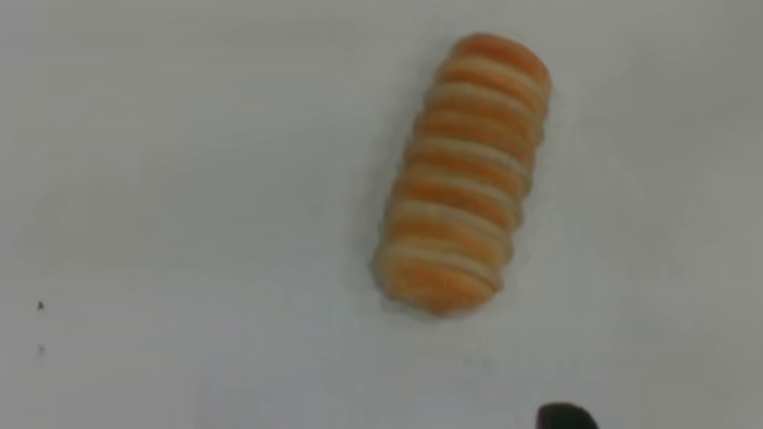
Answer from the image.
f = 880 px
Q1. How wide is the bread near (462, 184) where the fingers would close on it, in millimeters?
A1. 61 mm

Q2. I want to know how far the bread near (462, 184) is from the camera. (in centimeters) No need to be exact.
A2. 41 cm

